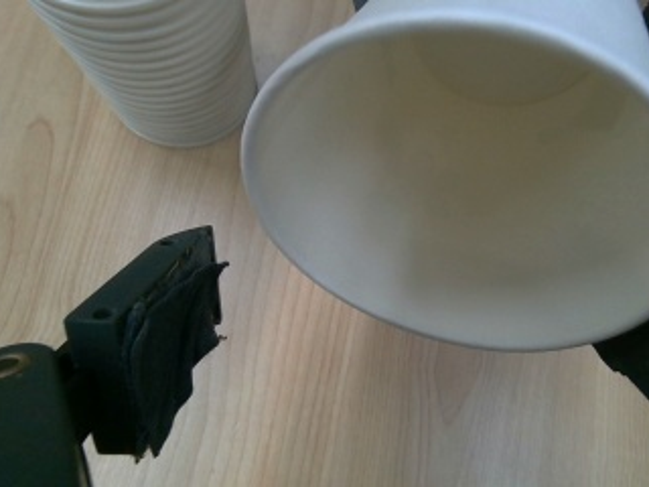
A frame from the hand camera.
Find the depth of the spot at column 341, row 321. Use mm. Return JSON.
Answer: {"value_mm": 207}
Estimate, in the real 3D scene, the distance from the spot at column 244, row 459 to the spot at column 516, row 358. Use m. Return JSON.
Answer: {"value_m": 0.134}
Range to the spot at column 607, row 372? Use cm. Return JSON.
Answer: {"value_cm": 20.8}
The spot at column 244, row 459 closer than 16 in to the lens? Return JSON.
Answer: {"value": true}
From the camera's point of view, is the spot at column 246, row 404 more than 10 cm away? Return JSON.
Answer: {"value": true}
